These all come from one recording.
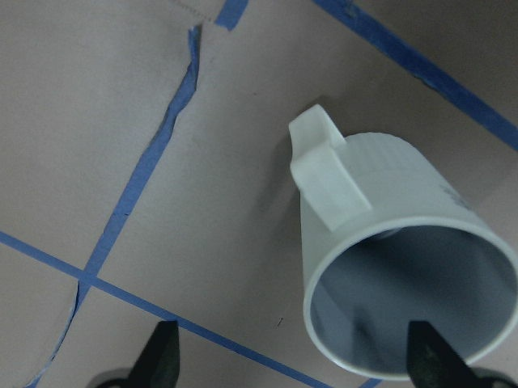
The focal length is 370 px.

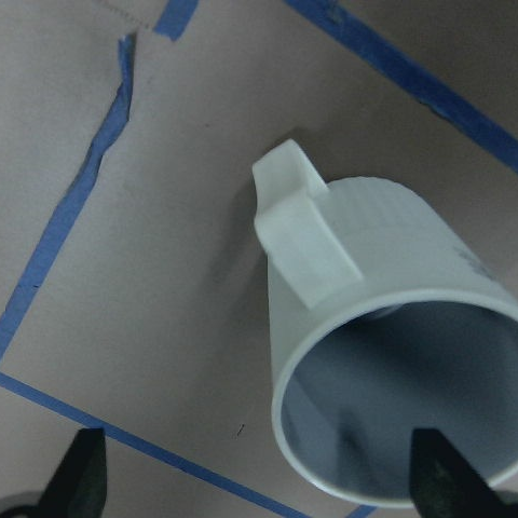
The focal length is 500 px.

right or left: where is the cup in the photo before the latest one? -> right
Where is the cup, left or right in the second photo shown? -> right
